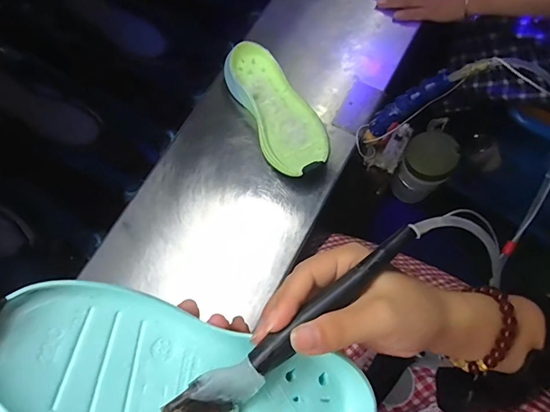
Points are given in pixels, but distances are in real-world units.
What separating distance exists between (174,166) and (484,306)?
0.430 m

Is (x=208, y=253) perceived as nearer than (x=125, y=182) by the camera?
Yes

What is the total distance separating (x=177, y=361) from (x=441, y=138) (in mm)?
513

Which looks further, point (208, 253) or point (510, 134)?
point (510, 134)

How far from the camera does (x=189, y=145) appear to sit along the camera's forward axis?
0.577 meters

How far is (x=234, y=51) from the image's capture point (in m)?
0.575

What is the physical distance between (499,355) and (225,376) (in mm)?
179

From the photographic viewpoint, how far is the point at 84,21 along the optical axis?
674 millimetres

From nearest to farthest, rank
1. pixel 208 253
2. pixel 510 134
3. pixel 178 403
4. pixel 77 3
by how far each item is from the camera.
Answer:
pixel 178 403 → pixel 208 253 → pixel 77 3 → pixel 510 134

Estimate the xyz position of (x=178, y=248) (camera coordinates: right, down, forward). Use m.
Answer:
(-0.128, 0.056, 0.528)

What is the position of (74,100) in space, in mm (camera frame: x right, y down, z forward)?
(-329, -173, 643)

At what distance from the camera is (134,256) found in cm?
52.1

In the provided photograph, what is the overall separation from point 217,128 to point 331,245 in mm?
242

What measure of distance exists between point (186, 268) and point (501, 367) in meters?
0.363

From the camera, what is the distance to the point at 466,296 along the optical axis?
10.23 inches

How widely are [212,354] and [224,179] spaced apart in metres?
0.349

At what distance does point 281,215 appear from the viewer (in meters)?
0.540

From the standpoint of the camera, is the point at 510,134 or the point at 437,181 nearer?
the point at 437,181

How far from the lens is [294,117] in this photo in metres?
0.567

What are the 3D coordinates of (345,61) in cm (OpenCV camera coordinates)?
(11.1, -22.8, 62.9)

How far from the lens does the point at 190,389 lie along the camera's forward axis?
0.697 ft

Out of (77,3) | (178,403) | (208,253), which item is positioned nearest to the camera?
(178,403)

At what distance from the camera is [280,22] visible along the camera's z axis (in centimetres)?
64.9
